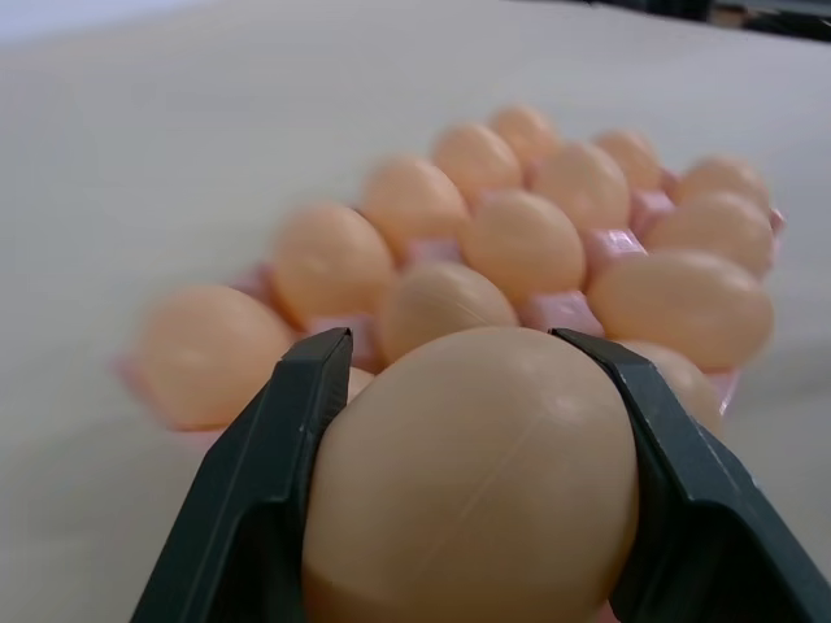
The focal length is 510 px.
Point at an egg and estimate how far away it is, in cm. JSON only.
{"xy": [474, 492], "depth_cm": 5.9}
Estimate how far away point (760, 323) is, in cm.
13.5
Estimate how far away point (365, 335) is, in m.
0.149
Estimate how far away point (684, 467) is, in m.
0.060
